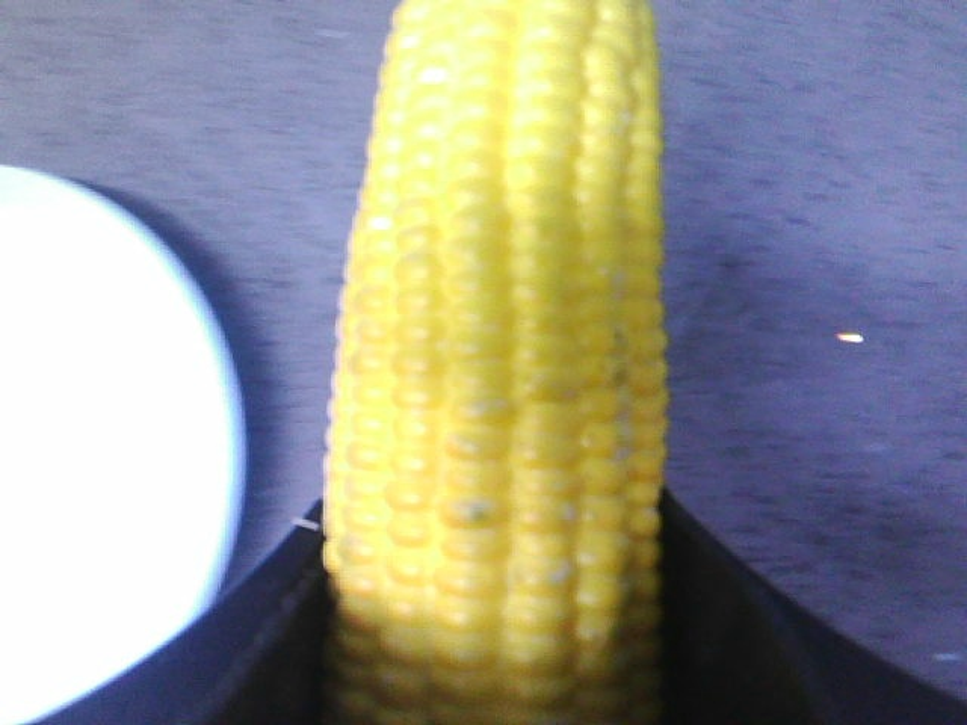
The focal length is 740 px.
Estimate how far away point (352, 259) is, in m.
0.10
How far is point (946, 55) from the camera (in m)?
0.23
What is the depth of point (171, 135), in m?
0.25
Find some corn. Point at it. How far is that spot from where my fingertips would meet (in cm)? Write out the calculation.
Where the fingertips would meet: pixel (497, 549), depth ≈ 11.7 cm
Corn: pixel (494, 459), depth ≈ 8.2 cm
Ahead = object depth − fingertip depth = 8.2 − 11.7 = -3.5 cm
Right of the fingertips ≈ -0.1 cm
Down from the fingertips ≈ -1.9 cm
Distance = √(ahead² + right² + down²) = √((-3.5)² + (-0.1)² + (-1.9)²) = 4.0 cm
